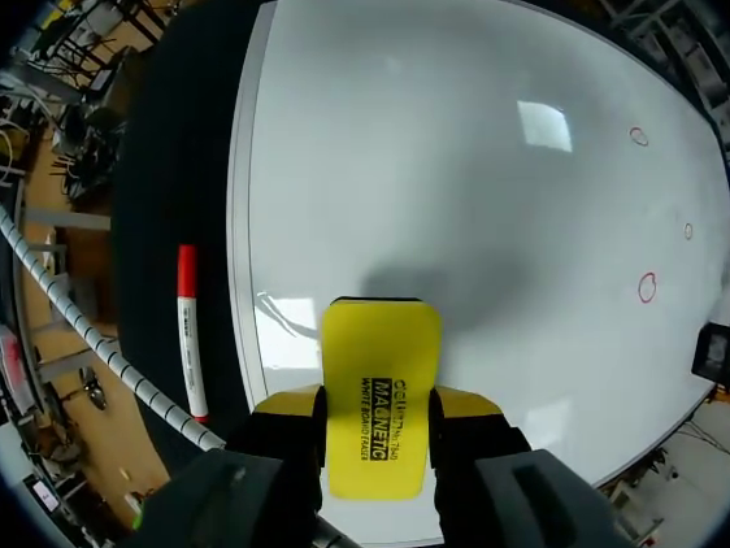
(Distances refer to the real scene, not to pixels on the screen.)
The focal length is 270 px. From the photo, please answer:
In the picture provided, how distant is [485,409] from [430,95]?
0.188 metres

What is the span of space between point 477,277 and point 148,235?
25.6 cm

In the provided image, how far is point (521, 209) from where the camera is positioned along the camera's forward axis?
0.159 m

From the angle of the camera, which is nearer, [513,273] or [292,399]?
[292,399]

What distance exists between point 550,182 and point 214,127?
0.837 ft

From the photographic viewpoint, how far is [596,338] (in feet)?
0.530

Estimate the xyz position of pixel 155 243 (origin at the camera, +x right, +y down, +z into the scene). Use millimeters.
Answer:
(-173, -24, 175)

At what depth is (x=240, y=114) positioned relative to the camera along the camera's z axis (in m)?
0.163

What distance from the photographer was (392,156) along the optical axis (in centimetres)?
16.1

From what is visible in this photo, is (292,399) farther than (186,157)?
No

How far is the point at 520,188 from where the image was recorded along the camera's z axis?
15.9 cm

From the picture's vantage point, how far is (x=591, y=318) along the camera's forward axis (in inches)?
6.34

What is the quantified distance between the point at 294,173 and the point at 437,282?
0.114 metres

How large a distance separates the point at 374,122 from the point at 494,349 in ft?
0.563

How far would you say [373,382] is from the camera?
0.321 feet

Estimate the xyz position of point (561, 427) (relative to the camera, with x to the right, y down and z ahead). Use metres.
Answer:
(0.172, 0.138, 0.167)

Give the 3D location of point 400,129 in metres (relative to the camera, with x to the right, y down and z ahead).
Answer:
(0.022, -0.094, 0.160)

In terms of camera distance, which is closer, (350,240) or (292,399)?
(292,399)

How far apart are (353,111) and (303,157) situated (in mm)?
47

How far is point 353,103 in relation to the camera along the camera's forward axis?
16.0 cm

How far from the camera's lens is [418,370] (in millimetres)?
97
